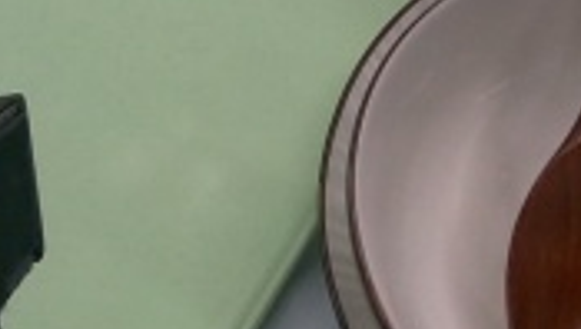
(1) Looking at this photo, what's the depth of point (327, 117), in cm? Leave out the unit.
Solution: 22.0
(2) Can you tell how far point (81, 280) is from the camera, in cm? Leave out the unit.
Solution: 20.4
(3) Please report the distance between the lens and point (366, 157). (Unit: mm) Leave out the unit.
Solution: 136
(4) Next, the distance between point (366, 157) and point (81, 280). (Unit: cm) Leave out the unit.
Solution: 10.3
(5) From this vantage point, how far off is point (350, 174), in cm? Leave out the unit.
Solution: 13.1
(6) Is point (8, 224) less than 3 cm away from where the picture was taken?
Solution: Nope.
